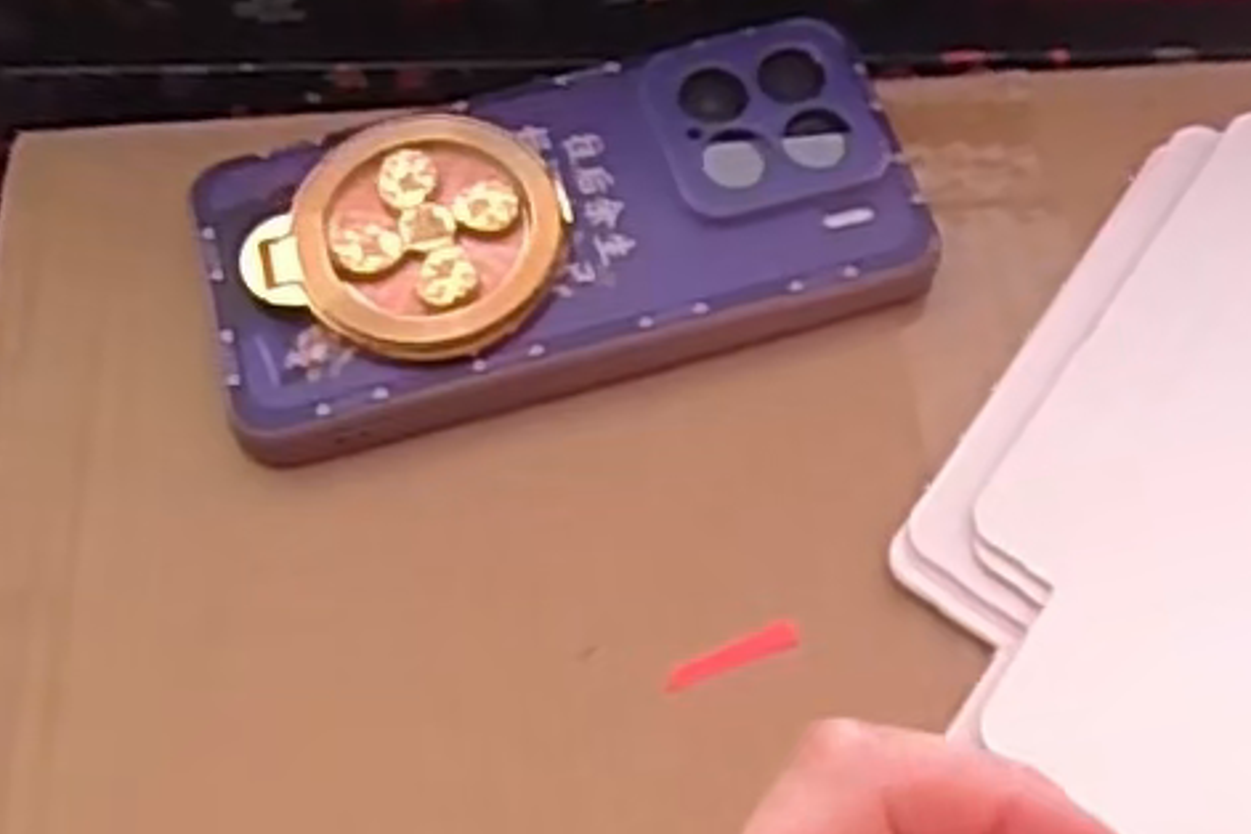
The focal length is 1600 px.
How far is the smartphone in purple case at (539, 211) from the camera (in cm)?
34.5
